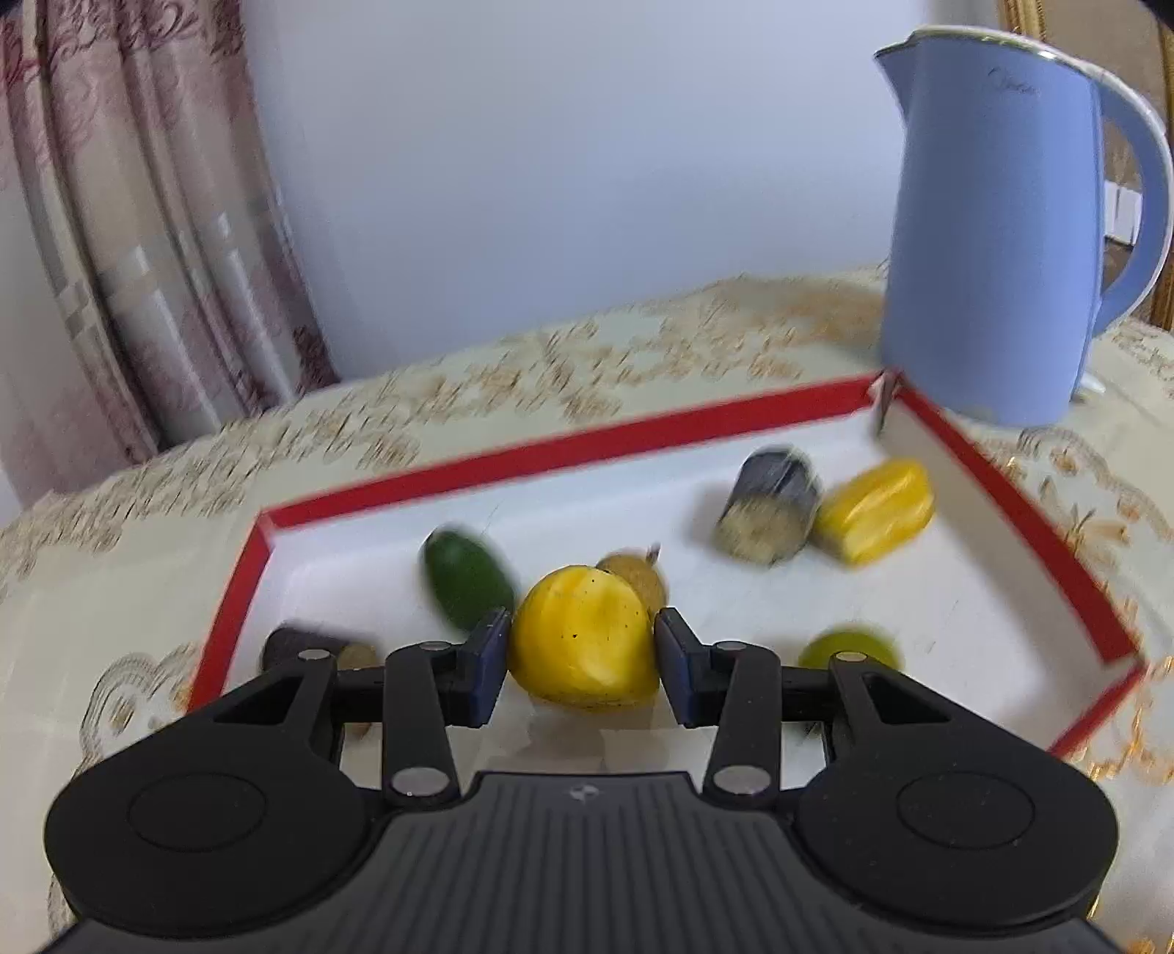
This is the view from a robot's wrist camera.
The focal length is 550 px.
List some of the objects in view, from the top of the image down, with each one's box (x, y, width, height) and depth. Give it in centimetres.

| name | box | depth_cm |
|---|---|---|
| white box with red rim | [192, 378, 952, 406] | 16.6 |
| yellow pepper | [814, 458, 121, 108] | 18.7 |
| green avocado | [420, 528, 97, 105] | 18.3 |
| green lime | [797, 625, 106, 45] | 14.2 |

